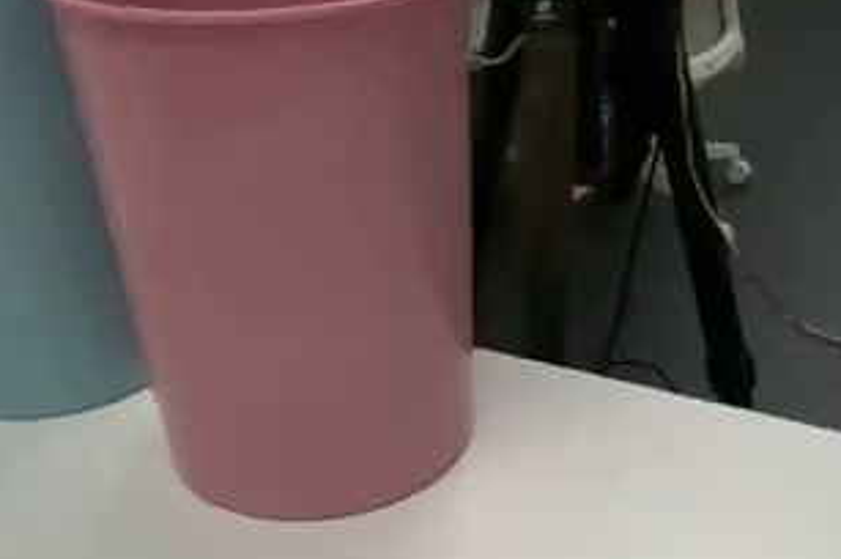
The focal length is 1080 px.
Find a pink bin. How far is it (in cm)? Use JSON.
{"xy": [286, 163], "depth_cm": 38.0}
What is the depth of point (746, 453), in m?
0.516
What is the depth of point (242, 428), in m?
0.451
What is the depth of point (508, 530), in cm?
47.2
